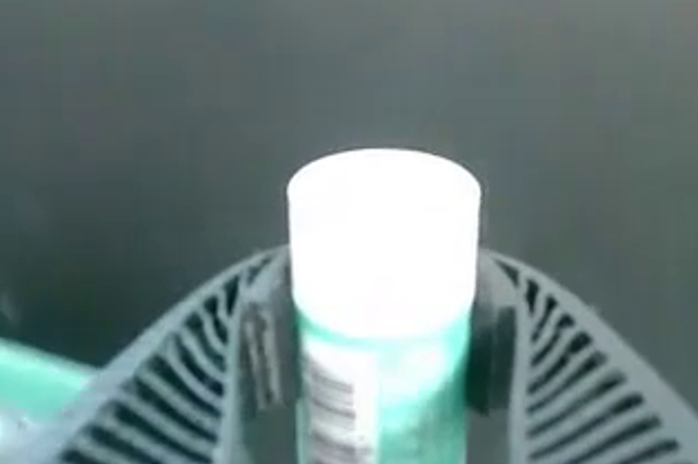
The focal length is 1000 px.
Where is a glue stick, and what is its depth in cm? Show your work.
Position in the image: (381, 218)
Edges: (301, 402), (463, 402)
Size in the image = 463 - 301 = 162 px
Actual size ≈ 2.1 cm
Depth = focal length * actual size / size in the image = 1000 * 2.1 / 162 = 13.0 cm
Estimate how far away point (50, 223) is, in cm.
42.4
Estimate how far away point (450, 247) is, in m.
0.119
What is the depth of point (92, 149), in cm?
44.7
